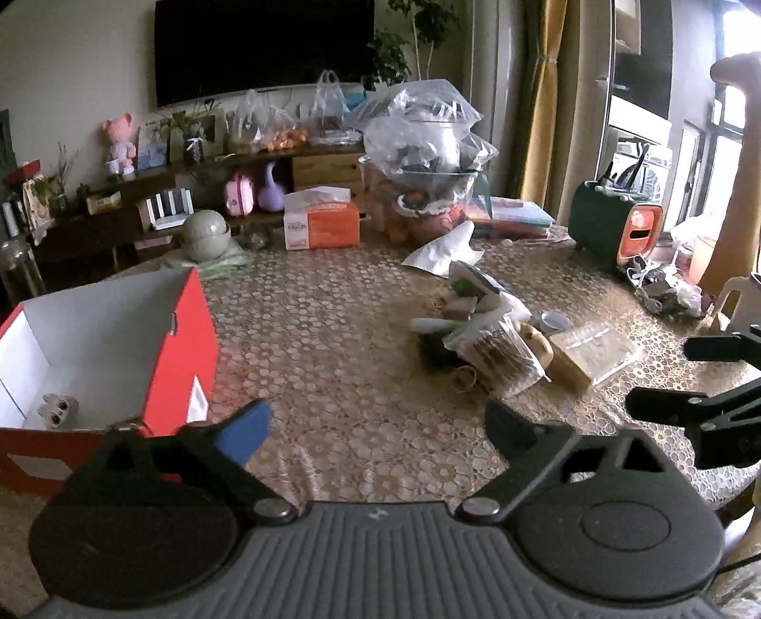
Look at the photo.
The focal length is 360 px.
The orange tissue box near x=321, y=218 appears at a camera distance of 58.4cm.
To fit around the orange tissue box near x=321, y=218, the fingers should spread 12.9cm.
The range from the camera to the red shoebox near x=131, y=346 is 35.8cm.
